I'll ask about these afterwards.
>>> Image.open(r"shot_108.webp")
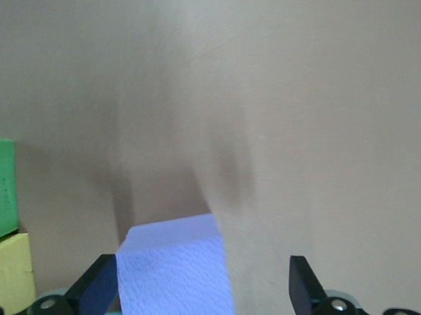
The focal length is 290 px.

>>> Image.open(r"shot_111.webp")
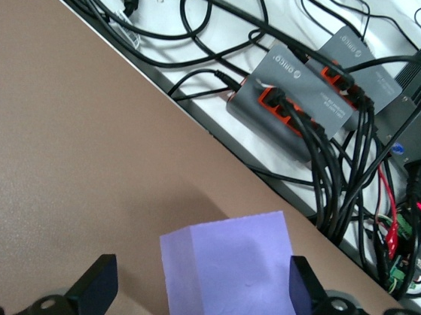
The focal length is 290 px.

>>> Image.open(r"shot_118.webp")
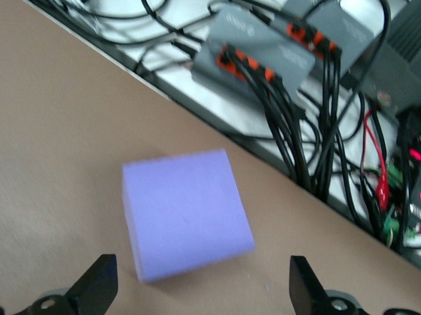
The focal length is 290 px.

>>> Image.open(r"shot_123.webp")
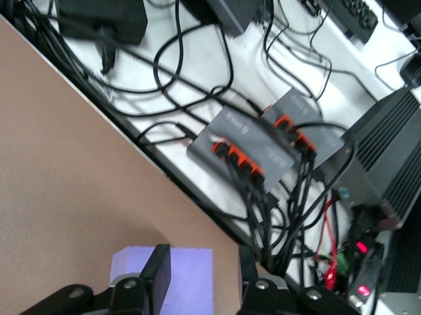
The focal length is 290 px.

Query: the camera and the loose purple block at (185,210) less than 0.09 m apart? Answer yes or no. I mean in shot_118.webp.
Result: No
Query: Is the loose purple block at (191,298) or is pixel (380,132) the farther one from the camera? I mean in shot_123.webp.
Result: Of the loose purple block at (191,298) and pixel (380,132), the camera is farther from pixel (380,132).
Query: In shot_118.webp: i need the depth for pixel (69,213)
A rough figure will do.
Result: Measured from the camera, pixel (69,213) is 0.20 m away.
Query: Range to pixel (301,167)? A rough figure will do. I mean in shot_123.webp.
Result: In camera coordinates, pixel (301,167) has a depth of 0.30 m.
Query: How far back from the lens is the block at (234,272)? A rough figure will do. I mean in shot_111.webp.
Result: Seen from the camera, the block at (234,272) lies at a depth of 0.15 m.
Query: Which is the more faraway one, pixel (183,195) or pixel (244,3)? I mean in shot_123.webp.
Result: Between pixel (183,195) and pixel (244,3), the greater distance from the camera belongs to pixel (244,3).
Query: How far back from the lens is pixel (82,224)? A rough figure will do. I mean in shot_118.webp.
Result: The range from the camera to pixel (82,224) is 0.20 m.
